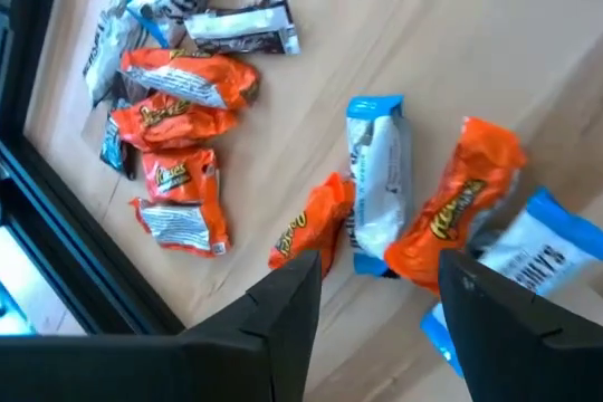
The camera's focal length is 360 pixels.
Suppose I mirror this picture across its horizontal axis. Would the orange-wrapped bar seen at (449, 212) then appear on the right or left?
right
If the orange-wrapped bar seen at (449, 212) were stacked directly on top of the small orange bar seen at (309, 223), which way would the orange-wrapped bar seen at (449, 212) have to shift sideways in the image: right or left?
left
